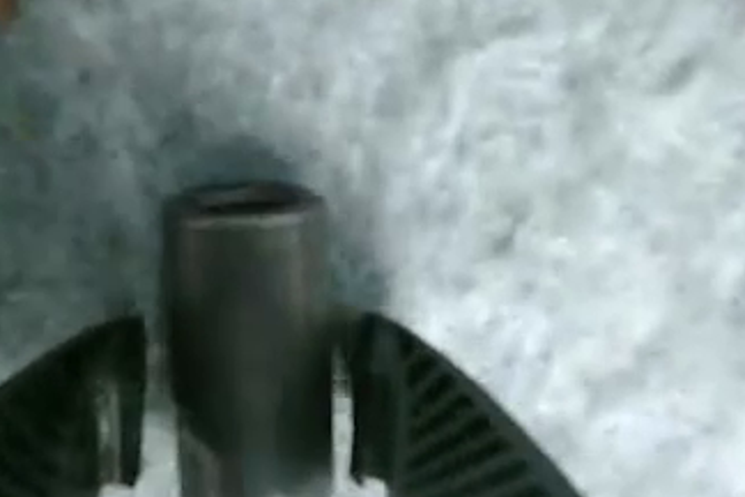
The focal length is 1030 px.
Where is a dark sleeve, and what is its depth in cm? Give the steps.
Pixel: (247, 284)
Opposite edges: (167, 365), (340, 344)
Span in pixels = √((340 - 167)² + (365 - 344)²) = 174 px
Physical span ≈ 1.8 cm
Depth = focal length × physical span / span in pixels = 1030 × 1.8 / 174 = 10.7 cm
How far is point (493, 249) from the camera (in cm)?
11.4
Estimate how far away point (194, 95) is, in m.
0.112
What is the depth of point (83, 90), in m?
0.112
